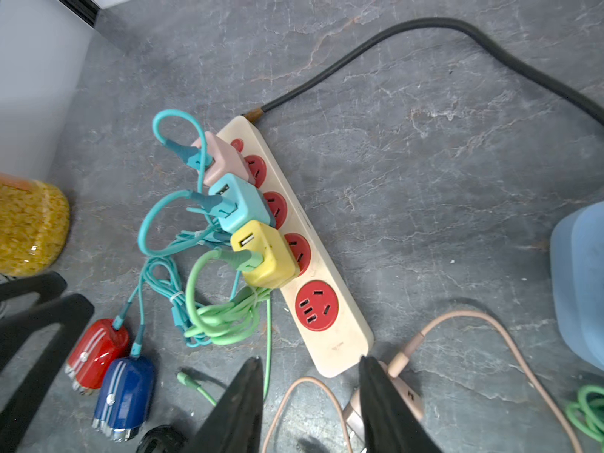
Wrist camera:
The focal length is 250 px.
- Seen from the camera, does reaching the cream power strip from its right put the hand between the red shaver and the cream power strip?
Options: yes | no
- no
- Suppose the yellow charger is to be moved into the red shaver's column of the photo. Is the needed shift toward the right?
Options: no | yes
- no
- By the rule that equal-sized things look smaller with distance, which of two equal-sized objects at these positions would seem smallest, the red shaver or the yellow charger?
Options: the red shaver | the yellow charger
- the red shaver
